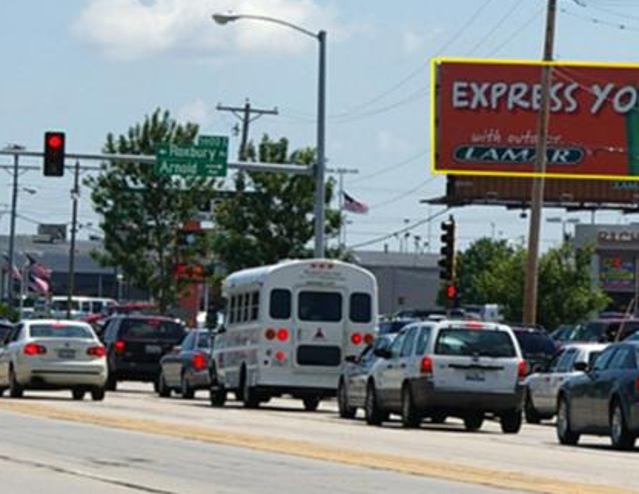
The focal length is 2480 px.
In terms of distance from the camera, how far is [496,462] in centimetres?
3004

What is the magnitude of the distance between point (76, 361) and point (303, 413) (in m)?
5.17

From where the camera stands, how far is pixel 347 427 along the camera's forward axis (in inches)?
1630

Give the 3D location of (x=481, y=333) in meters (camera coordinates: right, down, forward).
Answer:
(2.68, 1.44, 41.08)

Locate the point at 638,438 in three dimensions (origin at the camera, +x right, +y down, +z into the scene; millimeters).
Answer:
(4853, 2912, 37672)

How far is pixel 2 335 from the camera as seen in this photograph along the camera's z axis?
58748 mm

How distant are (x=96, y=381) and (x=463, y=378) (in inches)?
492

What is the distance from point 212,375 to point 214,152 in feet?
70.4

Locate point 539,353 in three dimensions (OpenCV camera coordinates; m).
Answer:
(5.32, 2.58, 59.80)

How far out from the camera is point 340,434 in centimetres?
3751

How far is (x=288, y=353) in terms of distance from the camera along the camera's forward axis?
5021 centimetres

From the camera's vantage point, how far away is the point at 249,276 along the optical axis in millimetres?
51257

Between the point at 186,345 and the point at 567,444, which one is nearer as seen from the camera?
the point at 567,444

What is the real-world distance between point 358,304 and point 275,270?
1.84m

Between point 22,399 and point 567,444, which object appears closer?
point 567,444

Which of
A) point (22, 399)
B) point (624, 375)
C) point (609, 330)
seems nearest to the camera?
point (624, 375)

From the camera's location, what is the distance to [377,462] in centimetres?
2901

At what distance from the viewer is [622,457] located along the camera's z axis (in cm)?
3251

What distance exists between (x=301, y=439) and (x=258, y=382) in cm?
1548

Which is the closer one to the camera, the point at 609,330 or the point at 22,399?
the point at 22,399

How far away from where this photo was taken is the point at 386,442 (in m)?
35.0

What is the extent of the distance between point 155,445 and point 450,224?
3440 cm

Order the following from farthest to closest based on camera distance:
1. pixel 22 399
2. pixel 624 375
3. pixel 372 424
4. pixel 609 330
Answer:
pixel 609 330 → pixel 22 399 → pixel 372 424 → pixel 624 375
